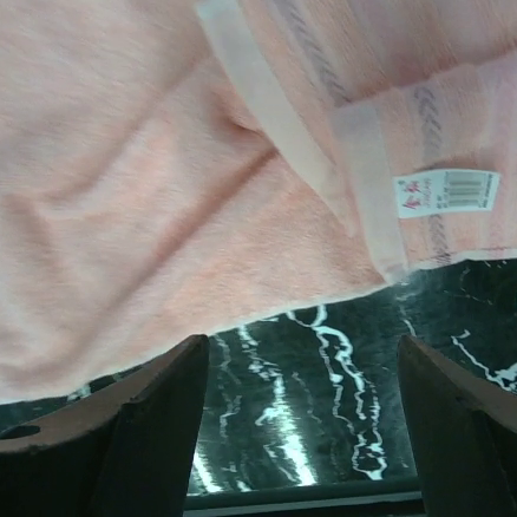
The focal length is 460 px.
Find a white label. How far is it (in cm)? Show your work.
Pixel: (437, 191)
Edges: (395, 196), (498, 186)
Size in the image = sqrt((498 - 395)**2 + (196 - 186)**2) = 103 px
Real size ~ 4.6 cm
Depth = focal length * real size / size in the image = 460 * 4.6 / 103 = 20.5 cm
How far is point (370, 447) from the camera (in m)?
0.33
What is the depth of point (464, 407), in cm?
8.9
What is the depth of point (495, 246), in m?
0.23
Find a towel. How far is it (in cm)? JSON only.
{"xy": [119, 205], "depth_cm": 26.0}
